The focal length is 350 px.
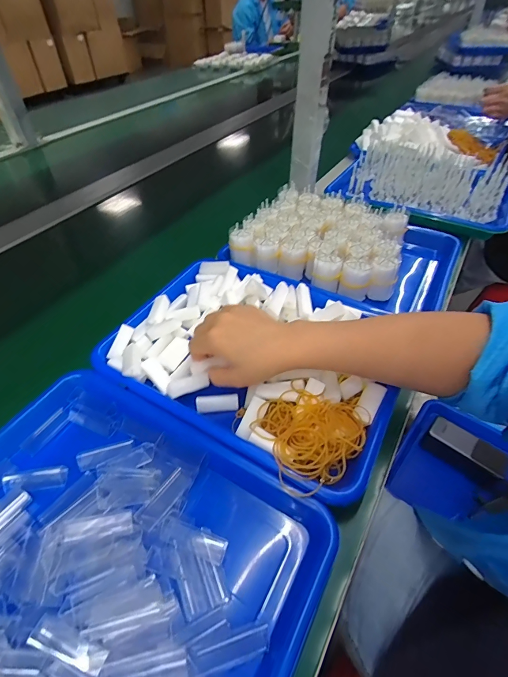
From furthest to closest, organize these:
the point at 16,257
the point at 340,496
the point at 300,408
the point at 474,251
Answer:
the point at 16,257 → the point at 474,251 → the point at 300,408 → the point at 340,496

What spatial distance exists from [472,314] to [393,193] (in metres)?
0.51

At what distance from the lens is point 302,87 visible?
582 millimetres

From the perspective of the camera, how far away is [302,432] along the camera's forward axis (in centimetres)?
33.9

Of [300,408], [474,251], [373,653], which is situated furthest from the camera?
[474,251]

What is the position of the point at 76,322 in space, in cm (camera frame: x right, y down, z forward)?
(-75.9, -6.6, 145.7)

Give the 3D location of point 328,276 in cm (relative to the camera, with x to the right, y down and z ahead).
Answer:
(10.0, -8.5, 48.8)

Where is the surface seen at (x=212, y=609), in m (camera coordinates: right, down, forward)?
(-0.033, 0.208, 0.270)

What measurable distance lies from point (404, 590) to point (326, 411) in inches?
9.80

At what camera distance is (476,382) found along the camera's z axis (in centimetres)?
30.8

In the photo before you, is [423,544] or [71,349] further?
[71,349]

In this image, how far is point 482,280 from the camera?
1.07 metres

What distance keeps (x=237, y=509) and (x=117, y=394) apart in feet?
0.57

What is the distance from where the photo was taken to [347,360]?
332mm

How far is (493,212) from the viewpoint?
0.69 m

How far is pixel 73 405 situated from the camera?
15.11 inches

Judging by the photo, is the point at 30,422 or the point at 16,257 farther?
the point at 16,257

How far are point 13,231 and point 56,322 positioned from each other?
388mm

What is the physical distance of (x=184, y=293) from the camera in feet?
1.68

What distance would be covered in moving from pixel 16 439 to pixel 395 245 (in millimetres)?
528

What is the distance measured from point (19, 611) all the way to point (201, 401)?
0.723 feet

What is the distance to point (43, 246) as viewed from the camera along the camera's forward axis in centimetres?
135.5

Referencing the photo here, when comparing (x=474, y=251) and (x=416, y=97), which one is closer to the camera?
(x=474, y=251)
